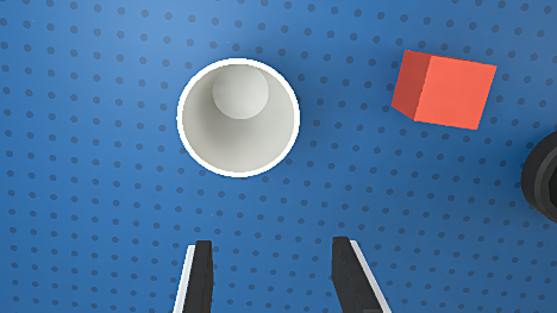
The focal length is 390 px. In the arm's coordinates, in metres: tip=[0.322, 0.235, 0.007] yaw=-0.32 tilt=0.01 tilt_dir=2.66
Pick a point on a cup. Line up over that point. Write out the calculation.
Cup: pixel (238, 117)
Where the gripper would land: (263, 169)
Gap right in the image ~ -0.016 m
Gap up in the image ~ 0.011 m
Image right, in the arm's axes = (cos(yaw), sin(yaw)) = (cos(-0.32), sin(-0.32)) = (0.949, -0.315)
Image up, in the arm's axes = (-sin(yaw), cos(yaw)) = (0.315, 0.949)
Move = gap right * image right + gap up * image up = -0.016 * (0.949, -0.315) + 0.011 * (0.315, 0.949) = (-0.012, 0.015) m
Goal = tip + move = (0.322, 0.235) + (-0.012, 0.015) = (0.310, 0.250) m
Length of the move = sqrt((-0.012)**2 + 0.015**2) = 0.019 m
Already lined up (within 0.02 m)? 0.019 < 0.02, so yes
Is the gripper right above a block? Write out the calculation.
Block: pixel (442, 89)
Where the gripper would land: (263, 169)
Gap right in the image ~ 0.132 m
Gap up in the image ~ 0.040 m
Image right, in the arm's axes = (cos(yaw), sin(yaw)) = (cos(-0.32), sin(-0.32)) = (0.949, -0.315)
Image up, in the arm's axes = (-sin(yaw), cos(yaw)) = (0.315, 0.949)
Move = gap right * image right + gap up * image up = 0.132 * (0.949, -0.315) + 0.040 * (0.315, 0.949) = (0.138, -0.004) m
Goal = tip + move = (0.322, 0.235) + (0.138, -0.004) = (0.460, 0.231) m
Length of the move = sqrt(0.138**2 + (-0.004)**2) = 0.138 m
Lined up (within 0.02 m)? 0.138 >= 0.02, so no
